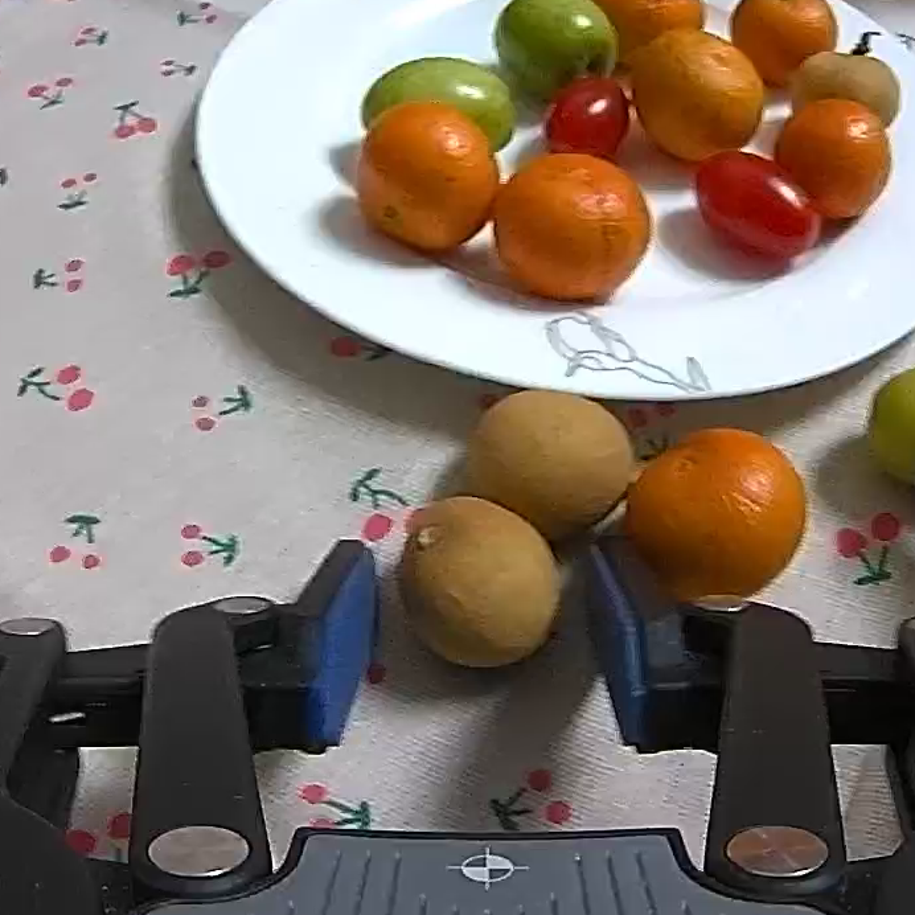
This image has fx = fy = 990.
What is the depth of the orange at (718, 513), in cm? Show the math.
Real size ≈ 2.9 cm
Edges: (668, 447), (771, 583)
Size in the image = sqrt((771 - 668)^2 + (583 - 447)^2) = 171 px
Depth = focal length * real size / size in the image = 990 * 2.9 / 171 = 16.8 cm
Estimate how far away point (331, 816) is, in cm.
14.0
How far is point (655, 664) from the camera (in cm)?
10.8
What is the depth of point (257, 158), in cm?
23.0
